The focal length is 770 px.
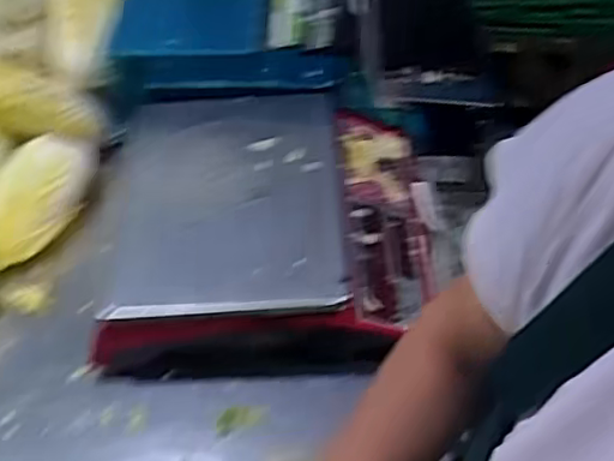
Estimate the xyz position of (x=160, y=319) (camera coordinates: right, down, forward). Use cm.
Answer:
(-12.9, 7.8, 66.9)

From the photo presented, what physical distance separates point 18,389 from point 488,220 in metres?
0.530

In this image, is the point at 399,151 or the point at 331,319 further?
the point at 399,151

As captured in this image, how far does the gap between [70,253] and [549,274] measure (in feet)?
2.063

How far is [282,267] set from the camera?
2.259ft

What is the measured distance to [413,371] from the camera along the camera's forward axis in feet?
1.663

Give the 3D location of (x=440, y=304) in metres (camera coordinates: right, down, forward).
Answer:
(0.087, 0.048, 0.502)

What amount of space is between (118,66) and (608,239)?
641 mm

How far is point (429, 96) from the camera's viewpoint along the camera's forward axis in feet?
2.900

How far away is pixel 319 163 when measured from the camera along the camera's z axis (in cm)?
78.1

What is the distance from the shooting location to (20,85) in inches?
33.18

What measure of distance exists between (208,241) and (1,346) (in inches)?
9.93

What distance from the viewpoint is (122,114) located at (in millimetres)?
946

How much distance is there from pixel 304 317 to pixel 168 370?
160 millimetres

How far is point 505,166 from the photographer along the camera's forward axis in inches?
16.20

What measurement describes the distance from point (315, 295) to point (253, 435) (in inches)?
5.67

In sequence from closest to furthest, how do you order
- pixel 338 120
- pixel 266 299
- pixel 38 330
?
pixel 266 299
pixel 38 330
pixel 338 120

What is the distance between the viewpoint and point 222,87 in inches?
34.32

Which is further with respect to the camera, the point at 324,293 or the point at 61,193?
the point at 61,193

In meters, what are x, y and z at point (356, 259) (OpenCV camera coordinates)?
(0.048, 0.028, 0.743)

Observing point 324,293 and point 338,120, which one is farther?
point 338,120

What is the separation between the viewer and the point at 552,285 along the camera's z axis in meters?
0.324

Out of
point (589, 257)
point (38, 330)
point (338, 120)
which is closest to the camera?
point (589, 257)
